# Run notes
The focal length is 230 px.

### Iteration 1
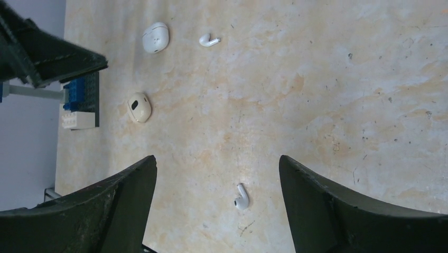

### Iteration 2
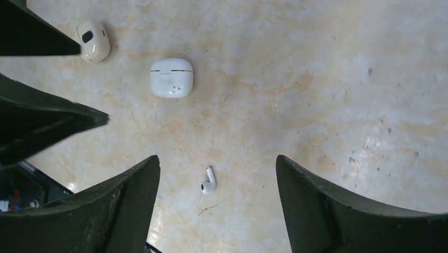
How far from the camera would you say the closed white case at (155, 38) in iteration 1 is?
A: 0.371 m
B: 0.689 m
A
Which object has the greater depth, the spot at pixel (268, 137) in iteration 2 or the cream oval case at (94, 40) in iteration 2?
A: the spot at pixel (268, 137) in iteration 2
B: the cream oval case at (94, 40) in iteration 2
B
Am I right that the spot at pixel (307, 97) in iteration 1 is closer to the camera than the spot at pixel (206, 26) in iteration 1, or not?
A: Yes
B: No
A
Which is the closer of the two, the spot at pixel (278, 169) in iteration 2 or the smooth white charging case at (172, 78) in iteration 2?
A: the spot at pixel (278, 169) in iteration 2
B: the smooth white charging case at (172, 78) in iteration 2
A
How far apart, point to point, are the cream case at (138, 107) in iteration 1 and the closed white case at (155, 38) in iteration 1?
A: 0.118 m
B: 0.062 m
A
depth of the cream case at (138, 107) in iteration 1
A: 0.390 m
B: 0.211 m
A
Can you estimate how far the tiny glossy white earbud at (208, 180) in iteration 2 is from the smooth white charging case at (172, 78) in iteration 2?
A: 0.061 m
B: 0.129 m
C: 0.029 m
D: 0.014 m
B
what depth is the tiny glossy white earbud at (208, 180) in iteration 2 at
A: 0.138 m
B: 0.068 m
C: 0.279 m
C
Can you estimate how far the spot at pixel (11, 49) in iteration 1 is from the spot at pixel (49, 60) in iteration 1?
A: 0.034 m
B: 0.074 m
A
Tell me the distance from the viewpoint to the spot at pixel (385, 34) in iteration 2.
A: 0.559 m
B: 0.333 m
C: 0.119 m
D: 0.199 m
D
